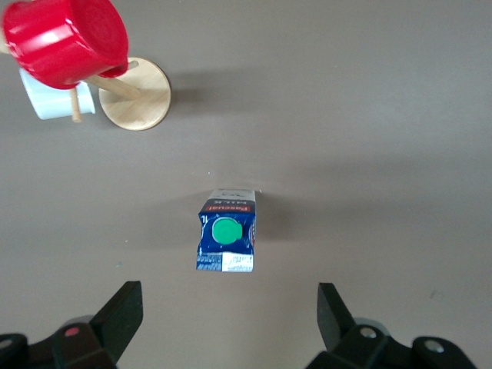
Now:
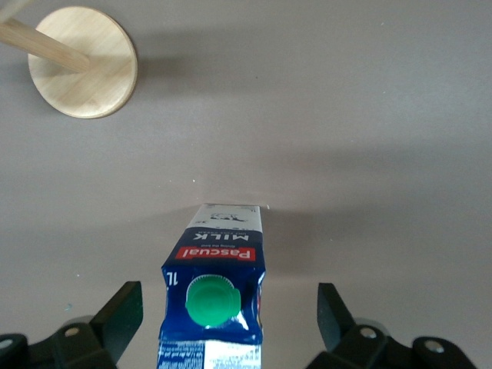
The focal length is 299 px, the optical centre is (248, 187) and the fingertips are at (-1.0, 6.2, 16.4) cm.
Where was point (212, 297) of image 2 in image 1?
[226, 229]
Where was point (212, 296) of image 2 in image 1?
[226, 228]
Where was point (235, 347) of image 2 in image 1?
[239, 256]
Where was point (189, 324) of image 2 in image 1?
[214, 243]
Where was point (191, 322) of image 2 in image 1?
[215, 242]
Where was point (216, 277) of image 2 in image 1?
[228, 219]
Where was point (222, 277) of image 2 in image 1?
[232, 219]
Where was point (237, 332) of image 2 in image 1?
[240, 248]
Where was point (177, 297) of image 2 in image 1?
[207, 229]
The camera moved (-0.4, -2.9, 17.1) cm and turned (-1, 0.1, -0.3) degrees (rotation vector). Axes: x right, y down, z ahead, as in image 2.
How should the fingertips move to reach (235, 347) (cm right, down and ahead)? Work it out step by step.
In image 1: (239, 256)
Lens distortion: small
Without the rotation = (239, 256) rotated by (1, -0.1, 0.3) degrees = (238, 250)
Parallax in y = 250 - 347 = -97 px
Pixels from centre = 250 - 187 = 63 px
Depth = (focal length * move down - pixels from centre * move ahead) / parallax = (299 * (-2.9) - 63 * 17.1) / (-97) = (-867.1 - 1077.3) / (-97) = -1944.4 / (-97) = 20.0 cm
Right of the camera = (x - centre x) * depth / focal length = (235 - 248) * 20.0 / 299 = -0.9 cm
Down from the camera = (y - centre y) * depth / focal length = (347 - 187) * 20.0 / 299 = 10.7 cm
From the fingertips = (right, down, depth) - fingertips = (-0.9, 10.7, 20.0) - (-1.0, 6.2, 16.4) = (0.1, 4.5, 3.6) cm
Between the fingers? no
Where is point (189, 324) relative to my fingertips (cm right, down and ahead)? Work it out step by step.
In image 1: (214, 243)
Lens distortion: small
Without the rotation = (214, 243) rotated by (1, -0.1, 0.3) degrees = (213, 237)
Parallax in y = 237 - 324 = -87 px
Pixels from centre = 237 - 187 = 50 px
Depth = (focal length * move down - pixels from centre * move ahead) / parallax = (299 * (-2.9) - 50 * 17.1) / (-87) = (-867.1 - 855) / (-87) = -1722.1 / (-87) = 19.8 cm
Right of the camera = (x - centre x) * depth / focal length = (189 - 248) * 19.8 / 299 = -3.9 cm
Down from the camera = (y - centre y) * depth / focal length = (324 - 187) * 19.8 / 299 = 9.1 cm
From the fingertips = (right, down, depth) - fingertips = (-3.9, 9.1, 19.8) - (-1.0, 6.2, 16.4) = (-2.9, 2.9, 3.4) cm
Between the fingers? no
